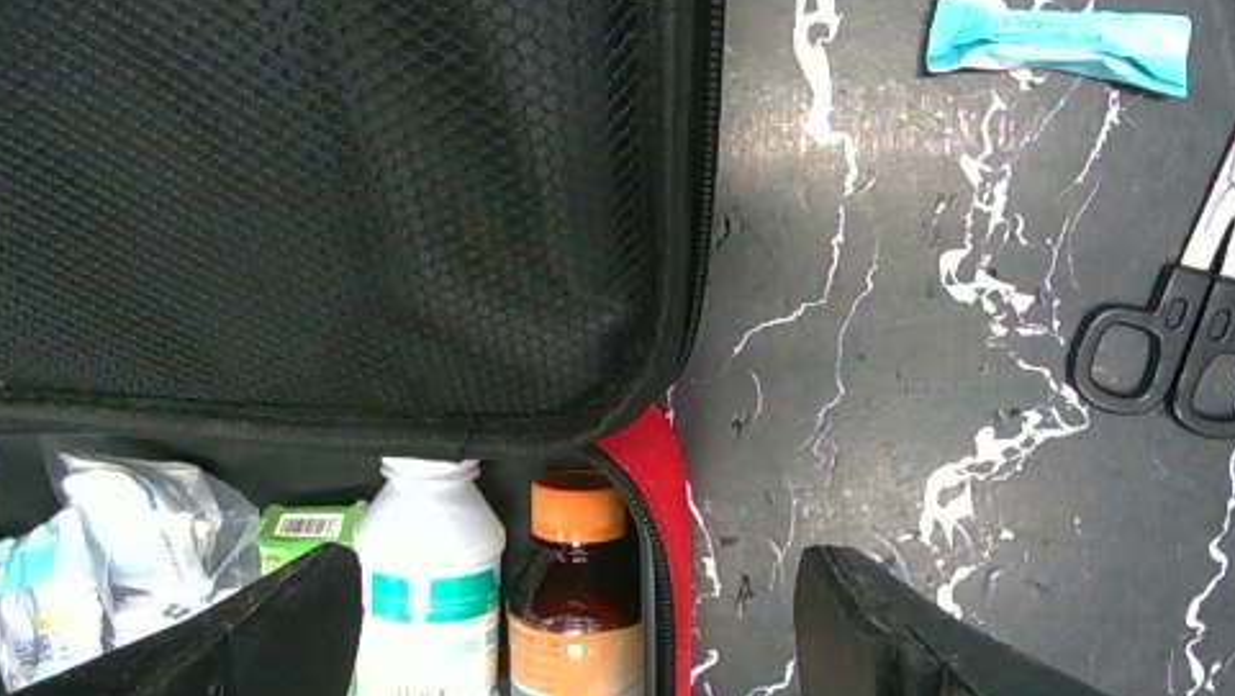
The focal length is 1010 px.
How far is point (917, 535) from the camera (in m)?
0.330
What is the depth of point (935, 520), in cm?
32.8
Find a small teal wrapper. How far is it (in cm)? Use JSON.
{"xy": [1123, 47], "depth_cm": 28.5}
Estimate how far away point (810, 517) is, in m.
0.332
